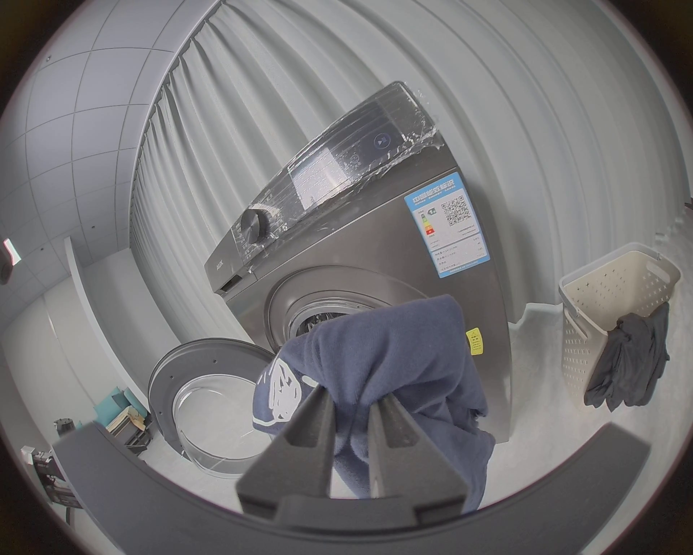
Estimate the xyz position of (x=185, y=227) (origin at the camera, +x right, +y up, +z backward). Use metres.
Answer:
(-1.333, 0.412, -1.227)

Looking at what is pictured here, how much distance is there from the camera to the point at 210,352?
1.177ft

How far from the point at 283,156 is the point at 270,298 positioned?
2.294 ft

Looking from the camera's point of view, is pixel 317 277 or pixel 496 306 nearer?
pixel 496 306

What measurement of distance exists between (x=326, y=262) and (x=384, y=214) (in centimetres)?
10.9

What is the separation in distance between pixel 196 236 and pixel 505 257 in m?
1.899

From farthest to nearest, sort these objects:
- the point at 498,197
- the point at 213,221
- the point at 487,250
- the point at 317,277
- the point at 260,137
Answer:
the point at 213,221 > the point at 260,137 > the point at 498,197 > the point at 317,277 > the point at 487,250

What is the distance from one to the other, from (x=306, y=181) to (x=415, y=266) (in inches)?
7.02

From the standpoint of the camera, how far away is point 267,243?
0.949ft

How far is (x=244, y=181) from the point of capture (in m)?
0.856

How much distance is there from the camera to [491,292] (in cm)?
20.0

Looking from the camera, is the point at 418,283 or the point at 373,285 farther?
the point at 373,285

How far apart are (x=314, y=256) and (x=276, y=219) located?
82 millimetres

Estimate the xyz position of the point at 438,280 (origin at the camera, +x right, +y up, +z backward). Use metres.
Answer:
(0.116, -0.005, -0.223)

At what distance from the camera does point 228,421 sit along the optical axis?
0.365 meters

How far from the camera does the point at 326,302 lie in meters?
0.316

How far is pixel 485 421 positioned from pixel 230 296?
26.89 inches

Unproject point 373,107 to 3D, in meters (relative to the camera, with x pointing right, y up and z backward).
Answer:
(0.030, 0.189, -0.163)

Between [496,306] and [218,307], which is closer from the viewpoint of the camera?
[496,306]

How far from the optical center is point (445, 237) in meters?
0.197

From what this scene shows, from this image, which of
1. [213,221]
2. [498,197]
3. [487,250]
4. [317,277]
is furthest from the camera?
[213,221]

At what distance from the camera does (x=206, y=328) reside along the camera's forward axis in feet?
6.195

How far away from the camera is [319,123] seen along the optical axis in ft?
2.040
